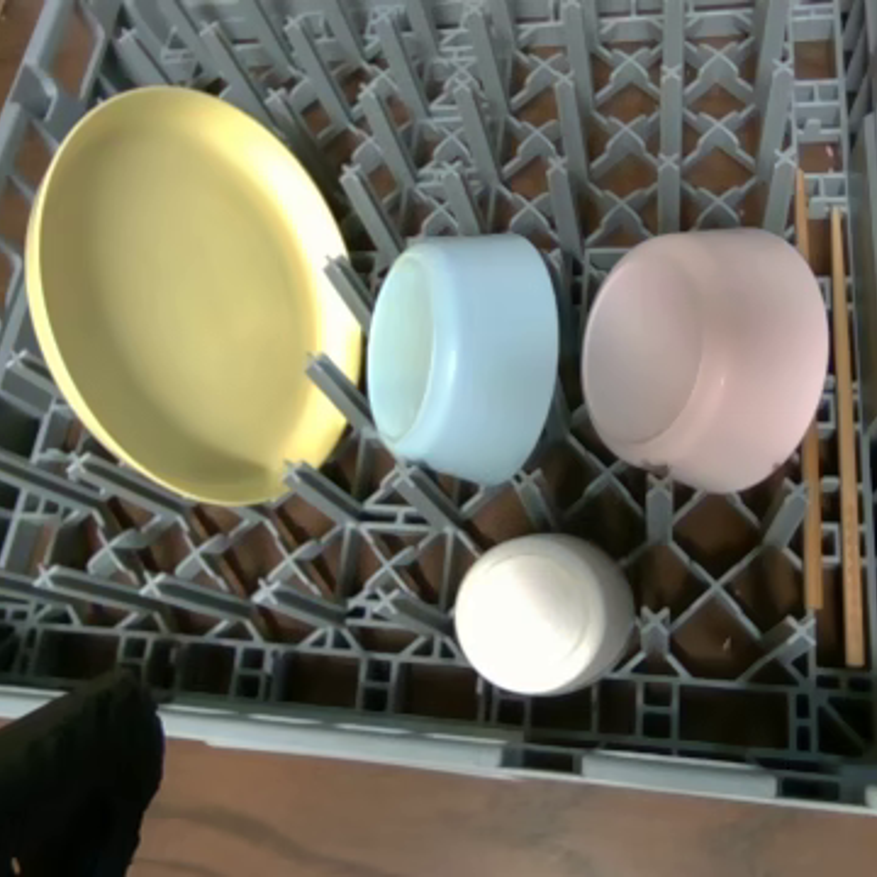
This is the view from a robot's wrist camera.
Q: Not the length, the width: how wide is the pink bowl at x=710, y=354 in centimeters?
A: About 10.6 cm
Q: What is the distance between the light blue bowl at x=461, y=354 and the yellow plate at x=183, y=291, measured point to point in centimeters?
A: About 14.0 cm
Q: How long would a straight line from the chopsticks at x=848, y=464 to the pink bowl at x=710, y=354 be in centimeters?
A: About 12.1 cm
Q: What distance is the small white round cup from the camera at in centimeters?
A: About 29.1 cm
